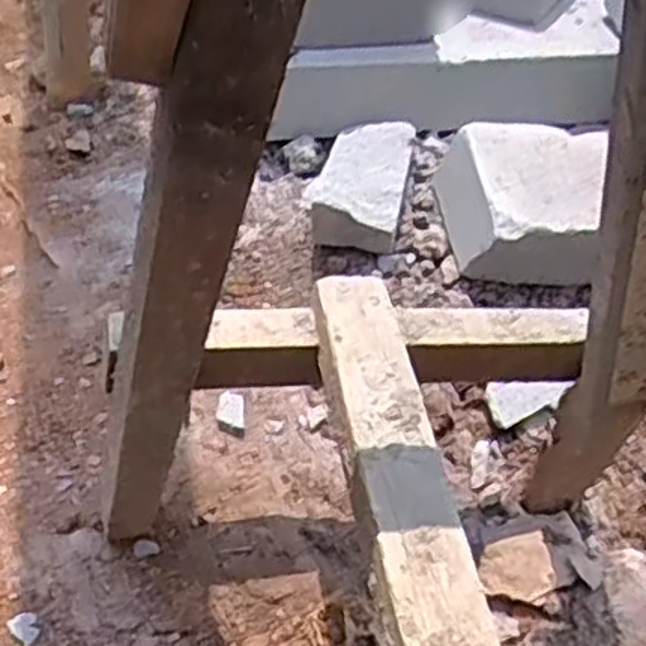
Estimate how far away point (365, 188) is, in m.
1.055
